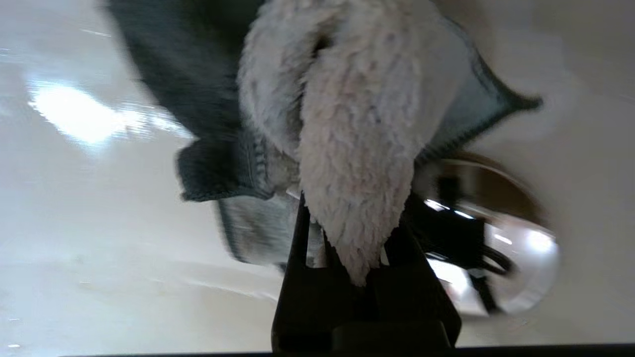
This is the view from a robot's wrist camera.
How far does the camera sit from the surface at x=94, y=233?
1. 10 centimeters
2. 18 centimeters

2

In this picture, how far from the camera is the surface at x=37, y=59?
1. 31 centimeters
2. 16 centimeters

2

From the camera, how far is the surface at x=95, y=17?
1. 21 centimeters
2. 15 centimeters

2

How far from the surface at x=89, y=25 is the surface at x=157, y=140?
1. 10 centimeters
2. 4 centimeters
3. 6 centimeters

3

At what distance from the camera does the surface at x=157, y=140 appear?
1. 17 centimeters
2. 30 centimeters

1

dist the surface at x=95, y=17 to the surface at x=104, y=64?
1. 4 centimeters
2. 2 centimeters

2

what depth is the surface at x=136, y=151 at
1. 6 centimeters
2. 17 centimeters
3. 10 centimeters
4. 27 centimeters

2

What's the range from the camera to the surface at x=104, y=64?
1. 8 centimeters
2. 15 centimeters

2

